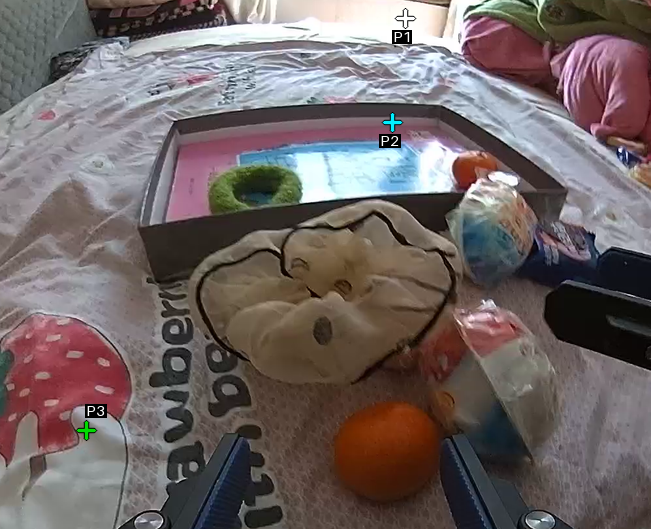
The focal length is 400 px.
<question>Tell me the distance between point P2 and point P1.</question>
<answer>Around 2846 millimetres</answer>
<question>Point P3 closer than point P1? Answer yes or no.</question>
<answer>Yes</answer>
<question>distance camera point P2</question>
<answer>Around 445 millimetres</answer>
